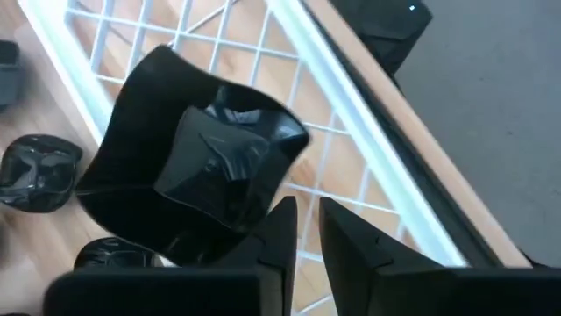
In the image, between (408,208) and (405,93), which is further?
(405,93)

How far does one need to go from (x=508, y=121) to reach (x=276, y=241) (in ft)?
4.296

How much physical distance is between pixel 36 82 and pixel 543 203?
1.461 metres

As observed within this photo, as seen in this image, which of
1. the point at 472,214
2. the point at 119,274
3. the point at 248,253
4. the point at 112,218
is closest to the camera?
the point at 119,274

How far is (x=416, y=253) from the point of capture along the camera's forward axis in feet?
0.213

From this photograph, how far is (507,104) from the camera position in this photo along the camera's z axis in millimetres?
1057

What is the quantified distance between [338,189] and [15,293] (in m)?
0.384

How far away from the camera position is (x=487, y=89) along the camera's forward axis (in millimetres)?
1064

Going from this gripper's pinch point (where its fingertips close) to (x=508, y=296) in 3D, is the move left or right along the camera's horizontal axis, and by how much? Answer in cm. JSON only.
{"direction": "right", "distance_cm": 1.9}

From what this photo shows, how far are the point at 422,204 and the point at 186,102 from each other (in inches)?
4.90

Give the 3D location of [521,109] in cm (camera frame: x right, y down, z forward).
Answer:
(88.4, -19.1, 105.2)

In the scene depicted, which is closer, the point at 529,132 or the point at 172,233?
the point at 172,233

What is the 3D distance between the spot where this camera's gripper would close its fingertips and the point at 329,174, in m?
0.183

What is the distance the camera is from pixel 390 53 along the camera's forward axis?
0.644 meters

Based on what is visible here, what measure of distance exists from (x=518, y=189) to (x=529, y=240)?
0.195 meters

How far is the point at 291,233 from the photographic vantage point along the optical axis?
3.02 inches

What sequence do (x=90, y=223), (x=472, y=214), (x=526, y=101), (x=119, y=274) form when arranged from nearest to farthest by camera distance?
(x=119, y=274)
(x=472, y=214)
(x=90, y=223)
(x=526, y=101)

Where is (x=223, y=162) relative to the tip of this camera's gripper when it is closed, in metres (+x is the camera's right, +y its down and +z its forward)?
(-0.038, -0.018, 0.024)

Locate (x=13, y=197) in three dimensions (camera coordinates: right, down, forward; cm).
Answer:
(-28.7, 3.9, 30.5)

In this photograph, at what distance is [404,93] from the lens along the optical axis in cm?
110.0

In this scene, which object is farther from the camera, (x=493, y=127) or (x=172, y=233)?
(x=493, y=127)

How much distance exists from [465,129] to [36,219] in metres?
1.239

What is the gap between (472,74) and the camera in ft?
3.506

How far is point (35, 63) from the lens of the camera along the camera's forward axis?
32.6 cm

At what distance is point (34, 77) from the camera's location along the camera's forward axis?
326 millimetres

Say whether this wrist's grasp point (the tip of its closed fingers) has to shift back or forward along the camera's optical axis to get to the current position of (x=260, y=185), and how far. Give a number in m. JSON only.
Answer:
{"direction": "forward", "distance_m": 0.026}

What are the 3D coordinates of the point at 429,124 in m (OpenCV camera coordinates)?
(0.562, -0.139, 1.088)
